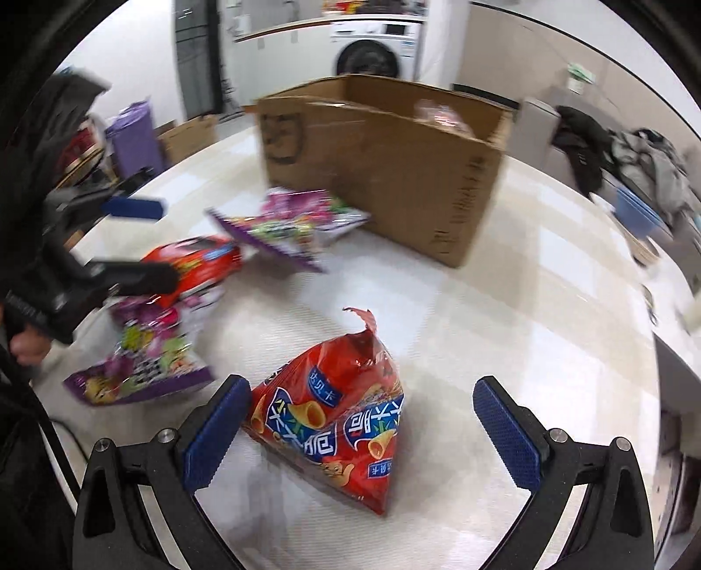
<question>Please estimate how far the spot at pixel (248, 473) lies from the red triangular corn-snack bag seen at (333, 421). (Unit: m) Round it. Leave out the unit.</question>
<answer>0.07</answer>
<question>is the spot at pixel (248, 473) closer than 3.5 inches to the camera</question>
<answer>No</answer>
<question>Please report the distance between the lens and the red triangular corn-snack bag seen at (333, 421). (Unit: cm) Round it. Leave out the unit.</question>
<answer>10</answer>
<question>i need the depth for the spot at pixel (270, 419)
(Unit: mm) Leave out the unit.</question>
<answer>102</answer>
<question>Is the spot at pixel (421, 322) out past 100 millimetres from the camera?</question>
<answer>Yes</answer>
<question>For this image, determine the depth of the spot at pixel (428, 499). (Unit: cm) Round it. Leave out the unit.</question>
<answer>12</answer>
